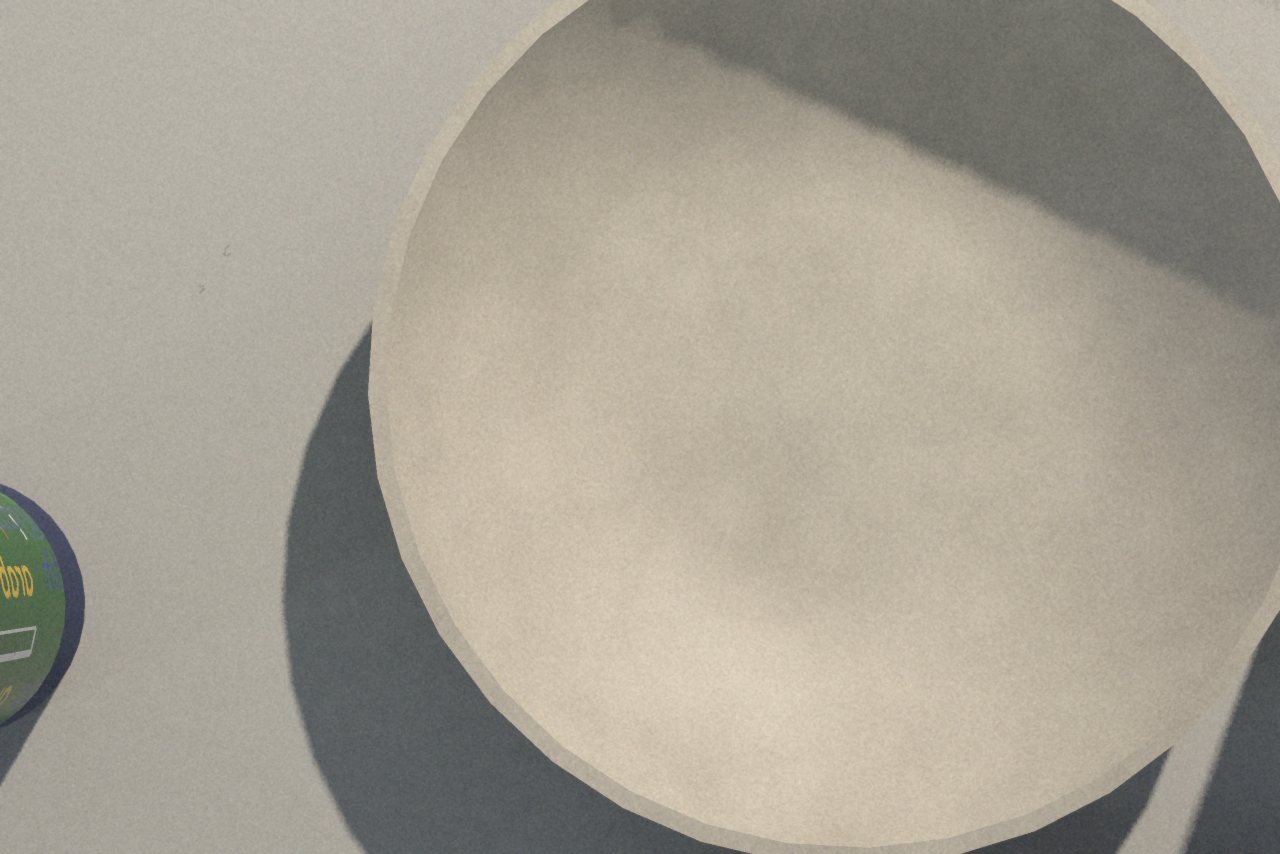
The estimated distance from pixel [329, 105] to the bowl at [840, 406] is 4 inches.
The camera depth at pixel [1005, 28] is 16 inches.
The 3D distance between pixel [581, 488] and pixel [1005, 28] comes to 4 inches.
Pixel [614, 420] has a depth from the camera of 17 inches.
The segment joining pixel [750, 446] and pixel [614, 420] has a length of 1 inch.
